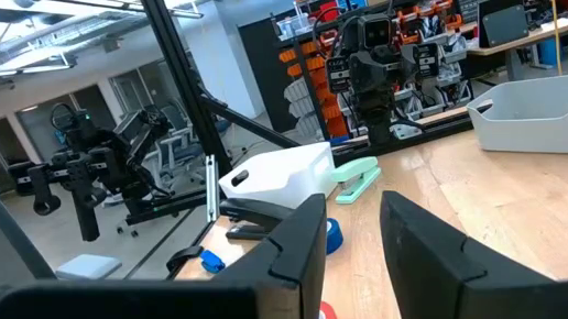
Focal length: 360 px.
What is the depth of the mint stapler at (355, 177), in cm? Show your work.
Physical size ≈ 5.7 cm
Endpoints: (349, 161), (361, 192)
Size in pixels = √((361 - 349)² + (192 - 161)²) = 33 px
Distance = focal length × physical size / size in pixels = 360 × 5.7 / 33 = 62.2 cm
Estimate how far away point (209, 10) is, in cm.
509.6
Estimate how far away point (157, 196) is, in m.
0.890
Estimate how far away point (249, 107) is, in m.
5.373
